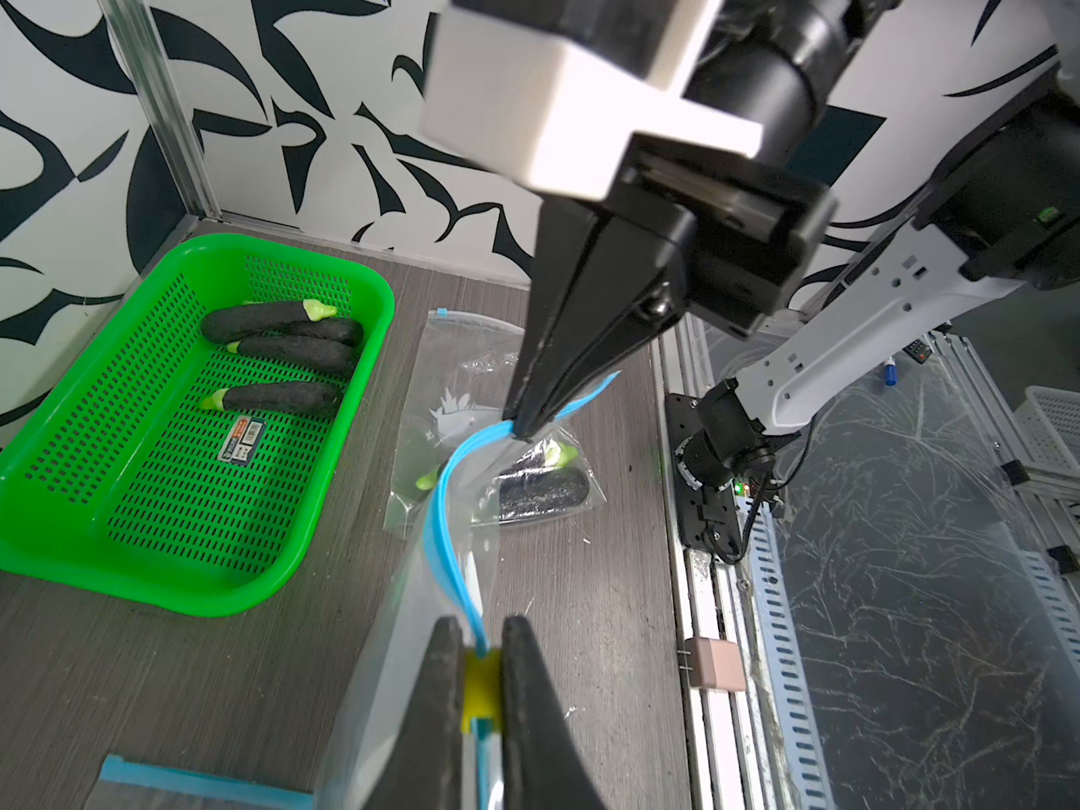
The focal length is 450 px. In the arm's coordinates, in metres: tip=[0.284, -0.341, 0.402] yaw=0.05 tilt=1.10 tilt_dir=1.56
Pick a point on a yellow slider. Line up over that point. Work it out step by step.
Yellow slider: pixel (482, 684)
Spot straight below the gripper: (474, 646)
Error right in the picture ≈ 0.001 m
Error up in the picture ≈ -0.007 m
Picture right, in the arm's axes = (cos(yaw), sin(yaw)) = (cos(0.05), sin(0.05)) = (0.999, 0.050)
Picture up, in the arm's axes = (-sin(yaw), cos(yaw)) = (-0.050, 0.999)
Move = error right × picture right + error up × picture up = 0.001 × (0.999, 0.050) + (-0.007) × (-0.050, 0.999) = (0.001, -0.007) m
Goal = tip + move = (0.284, -0.341) + (0.001, -0.007) = (0.285, -0.348) m
Distance to move = √(0.001² + (-0.007)²) = 0.007 m
Already lined up (within 0.02 m)? 0.007 < 0.02, so yes
